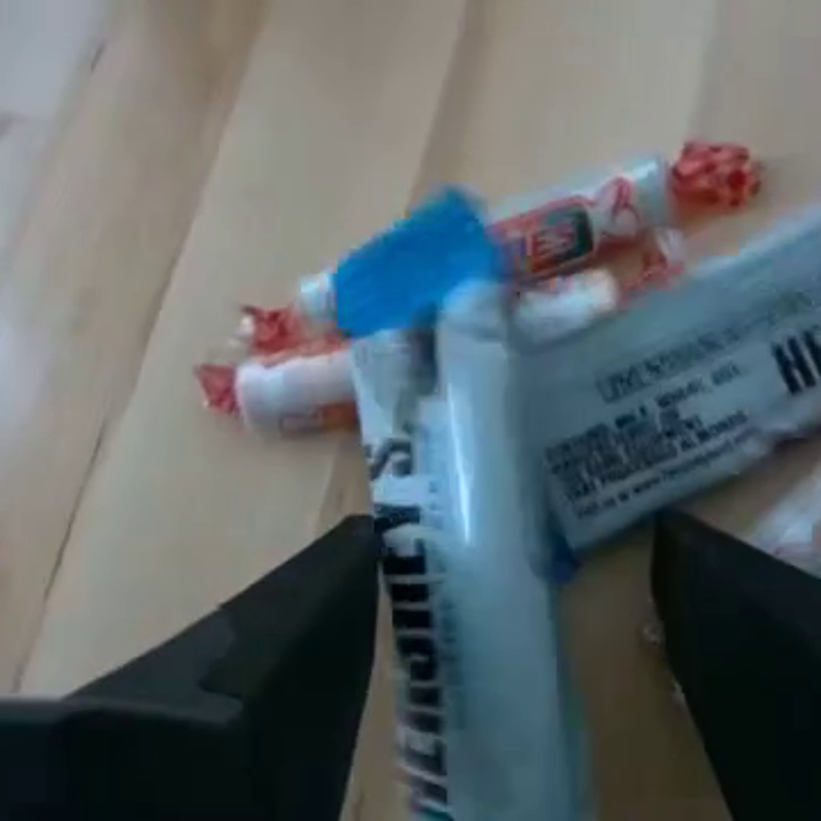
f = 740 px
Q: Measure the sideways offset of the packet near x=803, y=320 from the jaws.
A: Around 3.6 centimeters to the right.
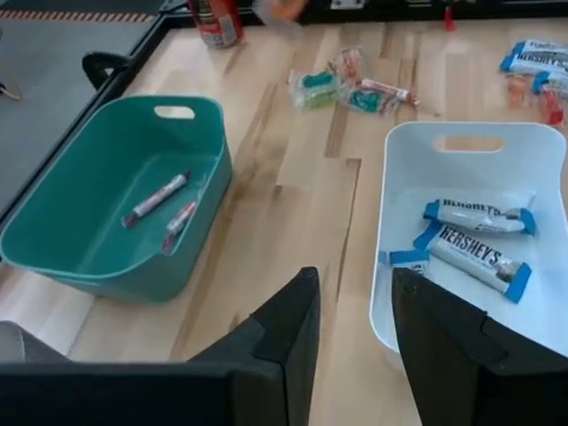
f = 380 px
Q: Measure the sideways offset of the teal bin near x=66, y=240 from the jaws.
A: Around 25.5 centimeters to the left.
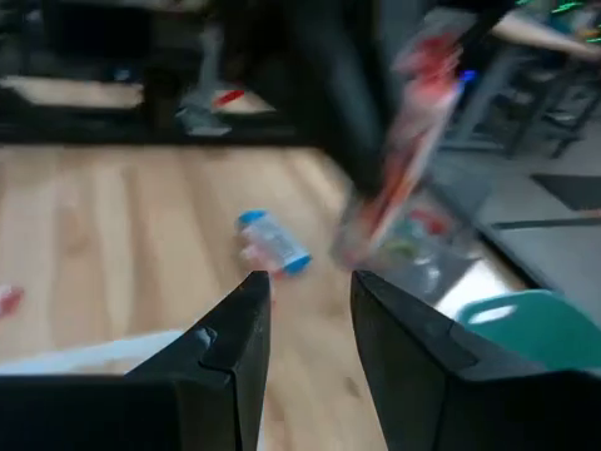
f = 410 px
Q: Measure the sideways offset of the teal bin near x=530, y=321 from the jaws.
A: Around 20.5 centimeters to the right.
